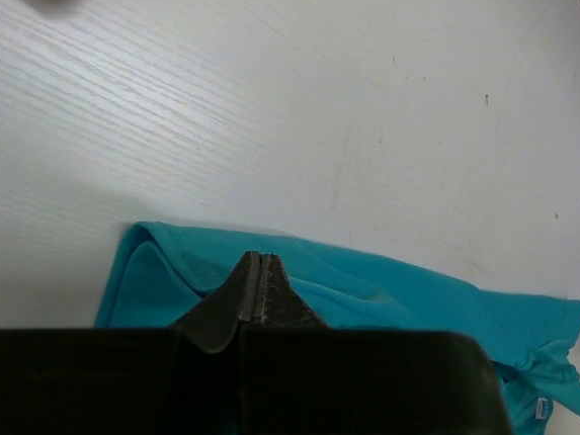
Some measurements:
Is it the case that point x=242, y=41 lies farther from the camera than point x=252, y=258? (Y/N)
Y
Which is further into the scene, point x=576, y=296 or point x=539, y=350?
point x=576, y=296
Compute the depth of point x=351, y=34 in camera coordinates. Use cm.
26.6 centimetres
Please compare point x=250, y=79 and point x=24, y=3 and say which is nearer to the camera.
point x=24, y=3
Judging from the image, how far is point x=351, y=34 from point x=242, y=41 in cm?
8.4 centimetres
